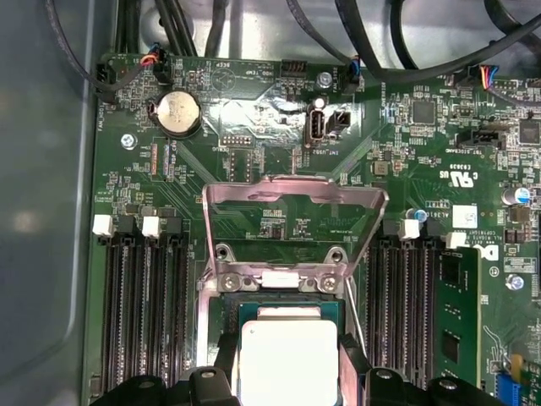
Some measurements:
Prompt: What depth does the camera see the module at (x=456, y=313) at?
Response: 5.7 in

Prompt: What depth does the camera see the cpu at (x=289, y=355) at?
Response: 5.7 in

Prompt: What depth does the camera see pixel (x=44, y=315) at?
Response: 5.1 in

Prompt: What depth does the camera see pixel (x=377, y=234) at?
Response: 6.1 in

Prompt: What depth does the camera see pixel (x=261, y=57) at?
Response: 7.1 in

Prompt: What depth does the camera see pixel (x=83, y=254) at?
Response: 6.0 in

